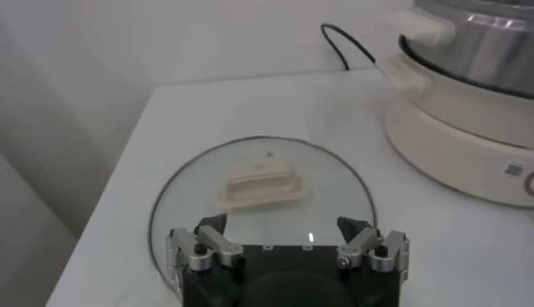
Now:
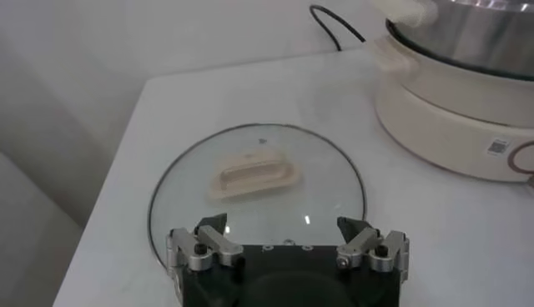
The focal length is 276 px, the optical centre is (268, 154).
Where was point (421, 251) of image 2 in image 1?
[435, 274]
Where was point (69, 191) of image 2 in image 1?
[67, 197]
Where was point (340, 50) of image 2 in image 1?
[348, 69]
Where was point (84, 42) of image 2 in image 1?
[97, 49]
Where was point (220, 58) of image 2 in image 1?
[230, 72]
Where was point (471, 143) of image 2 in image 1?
[485, 164]
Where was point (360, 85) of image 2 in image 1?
[369, 104]
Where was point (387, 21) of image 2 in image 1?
[401, 40]
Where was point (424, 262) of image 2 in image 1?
[438, 286]
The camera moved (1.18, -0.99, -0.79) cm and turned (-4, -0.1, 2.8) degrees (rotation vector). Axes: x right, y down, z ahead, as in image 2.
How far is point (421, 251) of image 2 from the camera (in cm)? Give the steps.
Same point in image 1: (435, 274)
Lens distortion: small
Corrected for the turn = (435, 274) rotated by (4, 0.1, -2.8) degrees = (436, 244)
Parallax in x = 436 - 421 = 15 px
Pixels from centre = 436 - 268 = 168 px
Depth = (focal length × move right - pixels from centre × move ahead) / parallax = (276 × 1.18 - 168 × (-0.79)) / 15 = (325.68 - (-132.72)) / 15 = 458.4 / 15 = 30.6 cm
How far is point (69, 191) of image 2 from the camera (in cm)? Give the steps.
Same point in image 1: (67, 197)
Lens distortion: small
Corrected for the turn = (67, 197) rotated by (4, 0.1, -2.8) degrees = (72, 187)
Parallax in y = 187 - 191 = -4 px, too small to triangulate
Depth ≈ 79.8 cm
